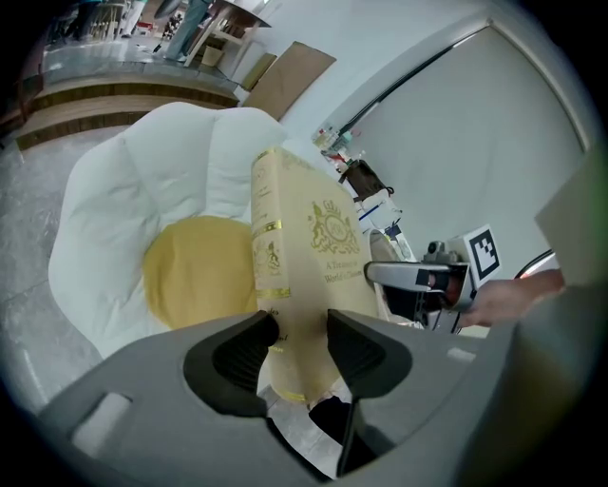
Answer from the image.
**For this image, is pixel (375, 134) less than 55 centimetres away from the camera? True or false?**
false

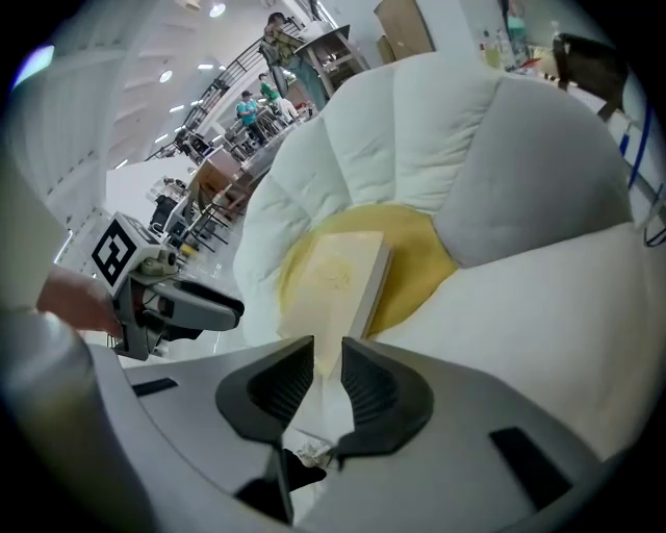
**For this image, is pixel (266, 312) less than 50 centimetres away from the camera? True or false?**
true

